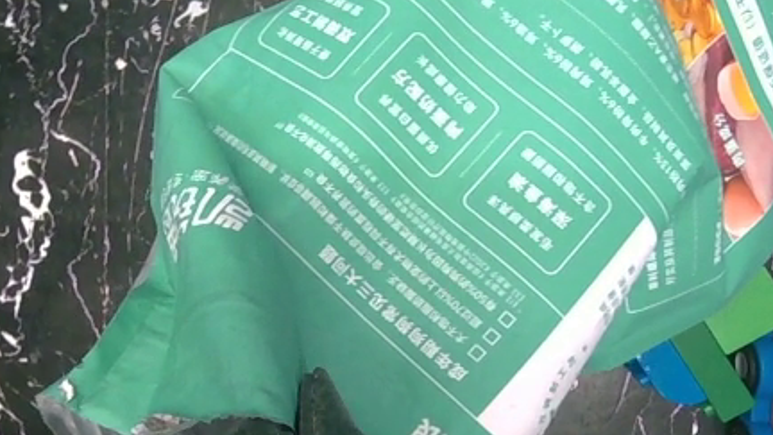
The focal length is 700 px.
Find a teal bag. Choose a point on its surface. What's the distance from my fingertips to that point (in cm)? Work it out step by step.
Where the fingertips would meet: pixel (299, 385), depth ≈ 14.9 cm
Teal bag: pixel (462, 176), depth ≈ 17.6 cm
Forward = object depth - fingertip depth = 17.6 - 14.9 = 2.7 cm
Right of the fingertips ≈ 4.1 cm
Down from the fingertips ≈ -4.9 cm
Total distance = √(forward² + right² + down²) = √(2.7² + 4.1² + (-4.9)²) = 6.9 cm
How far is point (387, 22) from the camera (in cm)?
18.5
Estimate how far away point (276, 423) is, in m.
0.110
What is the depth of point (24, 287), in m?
0.460
